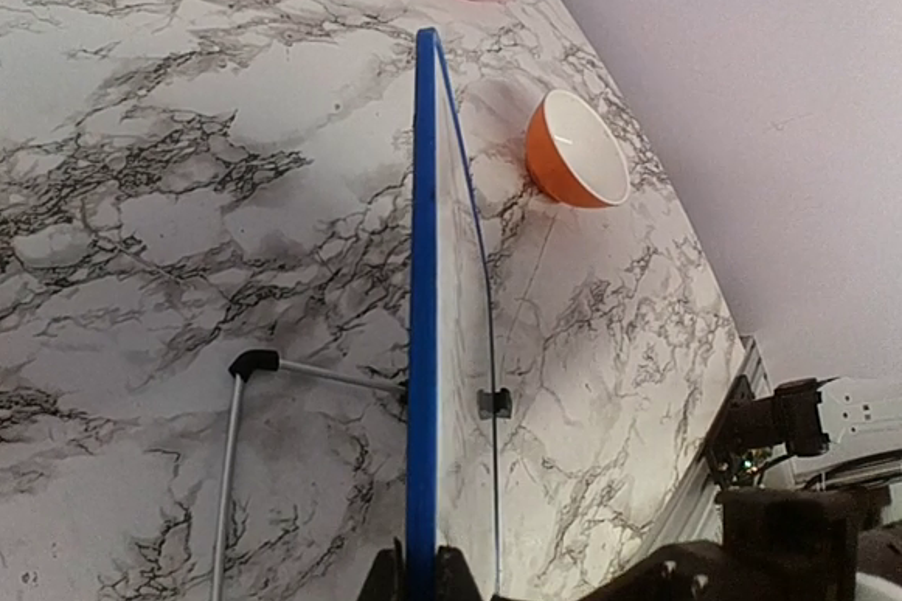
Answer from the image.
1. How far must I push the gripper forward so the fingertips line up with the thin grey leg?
10.1 centimetres.
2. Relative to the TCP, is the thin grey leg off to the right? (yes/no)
No.
